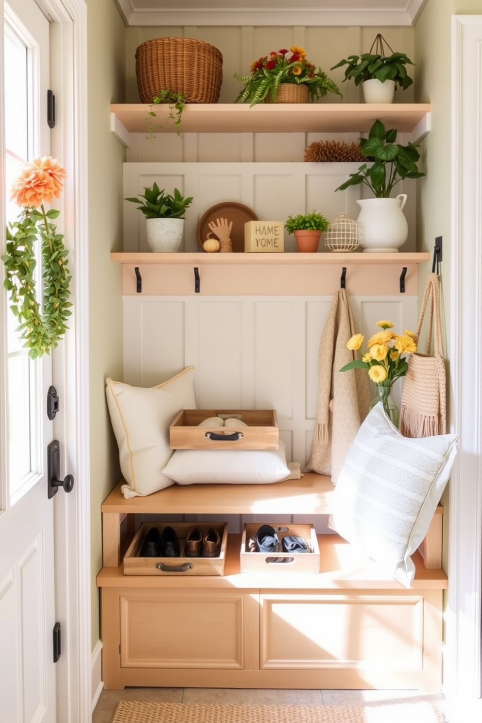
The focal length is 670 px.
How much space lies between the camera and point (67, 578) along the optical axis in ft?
6.78

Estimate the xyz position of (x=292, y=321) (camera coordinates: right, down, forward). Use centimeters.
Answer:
(21, -16, 278)

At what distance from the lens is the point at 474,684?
229 centimetres

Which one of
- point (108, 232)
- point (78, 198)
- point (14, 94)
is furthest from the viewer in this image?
point (108, 232)

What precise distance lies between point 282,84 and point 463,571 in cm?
187

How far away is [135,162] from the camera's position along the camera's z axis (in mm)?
2812

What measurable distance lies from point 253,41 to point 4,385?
195 centimetres

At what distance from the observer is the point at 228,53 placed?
2783mm

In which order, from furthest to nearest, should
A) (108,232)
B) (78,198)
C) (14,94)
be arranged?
(108,232)
(78,198)
(14,94)

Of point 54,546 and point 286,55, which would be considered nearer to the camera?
point 54,546

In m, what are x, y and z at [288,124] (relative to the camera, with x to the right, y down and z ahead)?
(0.19, -0.94, 2.67)

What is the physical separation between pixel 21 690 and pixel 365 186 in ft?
7.13

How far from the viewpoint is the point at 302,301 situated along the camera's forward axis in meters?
2.77

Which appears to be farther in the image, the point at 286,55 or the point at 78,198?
the point at 286,55

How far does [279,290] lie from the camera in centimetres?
277

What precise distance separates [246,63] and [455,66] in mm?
938

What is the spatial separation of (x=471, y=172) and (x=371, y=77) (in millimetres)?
621

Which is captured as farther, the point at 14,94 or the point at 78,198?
the point at 78,198

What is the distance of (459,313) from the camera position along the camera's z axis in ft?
7.30

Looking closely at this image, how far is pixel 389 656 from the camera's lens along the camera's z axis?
2.36 metres

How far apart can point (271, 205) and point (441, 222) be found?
731mm

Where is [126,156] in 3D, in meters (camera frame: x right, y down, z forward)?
(-0.48, -0.86, 2.82)

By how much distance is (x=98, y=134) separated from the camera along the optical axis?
7.58 feet
